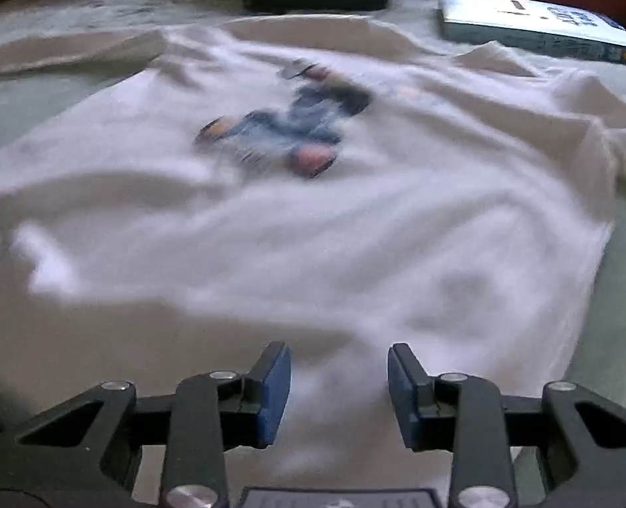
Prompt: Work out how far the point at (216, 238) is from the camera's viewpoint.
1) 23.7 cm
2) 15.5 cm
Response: 1

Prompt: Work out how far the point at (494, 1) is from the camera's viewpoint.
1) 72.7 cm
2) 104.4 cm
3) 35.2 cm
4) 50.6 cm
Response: 4

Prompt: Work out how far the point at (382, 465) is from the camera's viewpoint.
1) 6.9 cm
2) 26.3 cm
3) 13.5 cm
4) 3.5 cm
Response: 3

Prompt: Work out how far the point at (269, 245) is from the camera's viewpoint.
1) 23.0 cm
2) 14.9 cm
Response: 1

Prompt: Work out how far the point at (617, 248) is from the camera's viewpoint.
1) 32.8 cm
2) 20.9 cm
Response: 2

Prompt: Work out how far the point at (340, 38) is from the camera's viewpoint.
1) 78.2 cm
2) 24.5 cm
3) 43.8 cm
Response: 3

